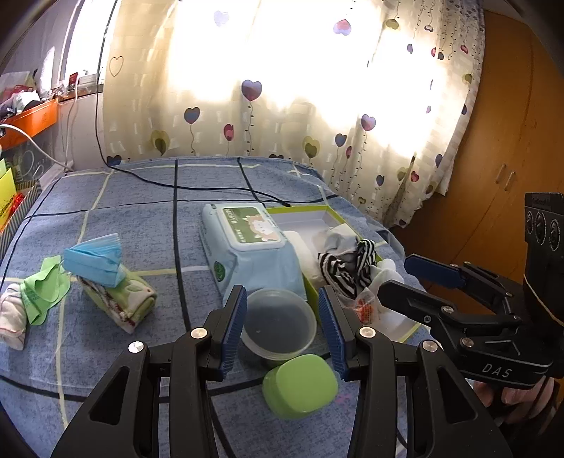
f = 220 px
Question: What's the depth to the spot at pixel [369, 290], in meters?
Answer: I'd estimate 0.257 meters.

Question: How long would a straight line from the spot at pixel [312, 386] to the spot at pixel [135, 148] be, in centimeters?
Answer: 61.0 centimeters or so.

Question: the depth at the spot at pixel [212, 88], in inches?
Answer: The spot at pixel [212, 88] sits about 17.3 inches away.

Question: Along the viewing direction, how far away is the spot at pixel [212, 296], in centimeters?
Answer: Looks like 24.3 centimeters.

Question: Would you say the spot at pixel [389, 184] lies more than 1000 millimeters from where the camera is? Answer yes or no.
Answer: No

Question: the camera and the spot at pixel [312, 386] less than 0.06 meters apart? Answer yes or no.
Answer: No

